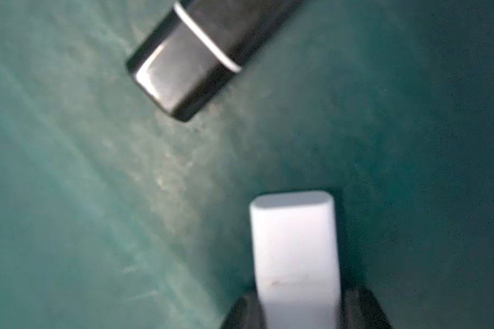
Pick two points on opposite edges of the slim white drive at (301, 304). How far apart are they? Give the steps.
Actual span ≈ 1.8 cm
Edges: (262, 308), (340, 302)
Apparent span = sqrt((340 - 262)^2 + (308 - 302)^2) = 78 px
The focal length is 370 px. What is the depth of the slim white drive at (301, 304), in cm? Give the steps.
Depth = focal length * actual span / apparent span = 370 * 1.8 / 78 = 8.5 cm
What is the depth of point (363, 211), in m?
0.091
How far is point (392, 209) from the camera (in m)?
0.091
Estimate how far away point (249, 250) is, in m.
0.092
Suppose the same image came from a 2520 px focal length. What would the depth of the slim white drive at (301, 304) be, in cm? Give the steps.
Depth = focal length * actual span / apparent span = 2520 * 1.8 / 78 = 58.2 cm
